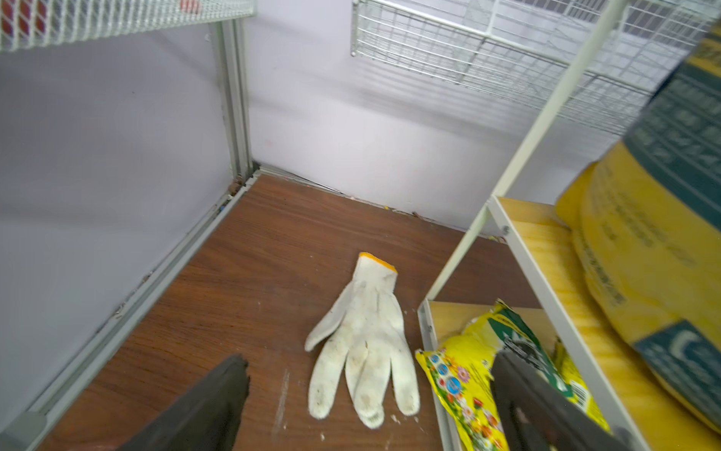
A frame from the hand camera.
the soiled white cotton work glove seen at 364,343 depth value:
309 mm
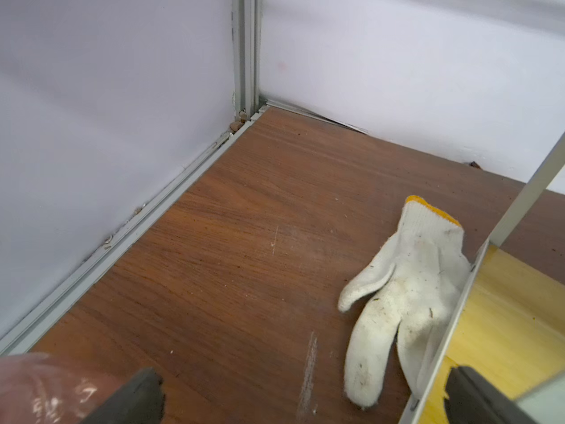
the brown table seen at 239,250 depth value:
280 mm
